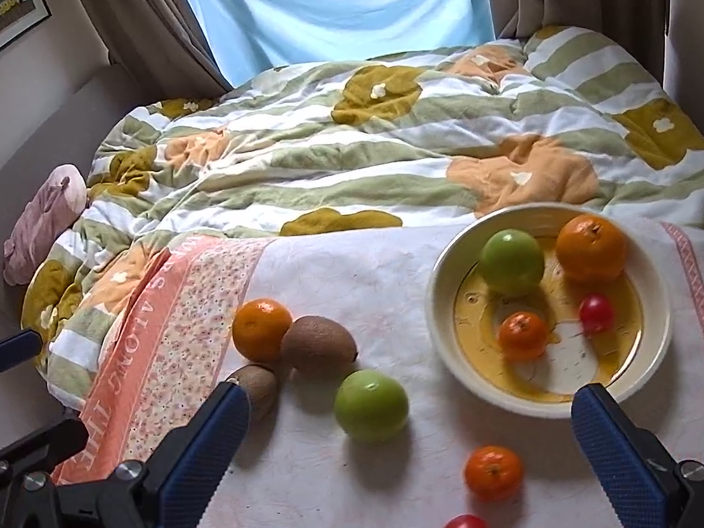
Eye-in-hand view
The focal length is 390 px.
the green apple at (370,405) physical width	5.1 cm.
the bowl at (465,314) or the green apple at (370,405) nearer camera	The green apple.
